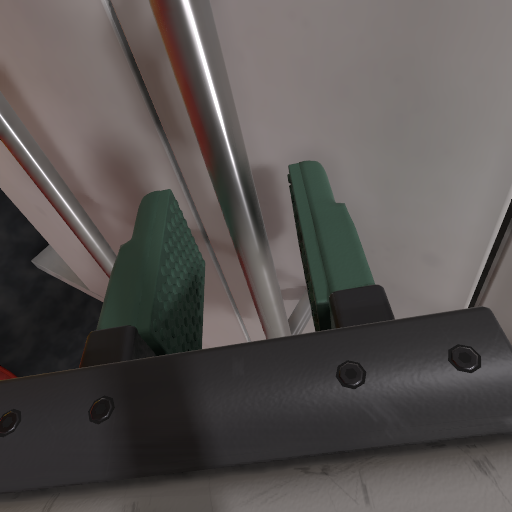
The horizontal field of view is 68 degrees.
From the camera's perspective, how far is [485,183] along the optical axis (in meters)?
0.111

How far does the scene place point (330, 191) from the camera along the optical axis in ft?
0.340

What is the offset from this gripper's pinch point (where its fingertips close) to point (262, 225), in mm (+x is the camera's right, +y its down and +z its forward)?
(7, 3, -9)

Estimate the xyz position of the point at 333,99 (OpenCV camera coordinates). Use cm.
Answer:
(2.4, -4.9, 11.7)

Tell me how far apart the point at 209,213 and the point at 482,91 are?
0.139 m

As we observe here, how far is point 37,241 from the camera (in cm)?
59.3

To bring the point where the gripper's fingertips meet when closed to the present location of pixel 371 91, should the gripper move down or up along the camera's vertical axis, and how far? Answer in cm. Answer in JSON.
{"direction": "up", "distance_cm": 3.5}

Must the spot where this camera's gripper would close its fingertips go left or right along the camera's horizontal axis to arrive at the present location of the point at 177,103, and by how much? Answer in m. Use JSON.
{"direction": "left", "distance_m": 0.028}

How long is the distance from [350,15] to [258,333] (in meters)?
0.236

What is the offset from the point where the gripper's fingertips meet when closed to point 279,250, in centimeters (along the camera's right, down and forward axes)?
(1.7, 1.0, 6.5)

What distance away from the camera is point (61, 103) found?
20.4 cm

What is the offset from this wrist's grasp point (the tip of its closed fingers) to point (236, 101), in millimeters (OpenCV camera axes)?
(-2, -44, 8)

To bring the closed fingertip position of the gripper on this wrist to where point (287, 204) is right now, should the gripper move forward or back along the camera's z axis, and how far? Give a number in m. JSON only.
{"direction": "forward", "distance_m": 0.035}

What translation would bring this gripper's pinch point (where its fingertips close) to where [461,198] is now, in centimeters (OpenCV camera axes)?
(7.0, -0.6, -1.2)

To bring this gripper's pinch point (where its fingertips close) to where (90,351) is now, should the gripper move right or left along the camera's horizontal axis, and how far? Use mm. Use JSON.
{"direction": "left", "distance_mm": 30}

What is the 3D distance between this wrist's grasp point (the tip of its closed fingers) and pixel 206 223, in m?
0.088

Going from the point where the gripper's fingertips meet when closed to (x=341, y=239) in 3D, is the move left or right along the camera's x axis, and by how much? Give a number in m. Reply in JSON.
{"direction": "right", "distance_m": 0.025}

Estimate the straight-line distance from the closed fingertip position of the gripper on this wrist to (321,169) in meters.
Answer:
0.034

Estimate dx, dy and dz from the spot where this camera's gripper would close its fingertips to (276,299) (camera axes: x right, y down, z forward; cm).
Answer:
(1.3, 3.0, 1.8)

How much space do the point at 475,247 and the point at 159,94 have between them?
136mm
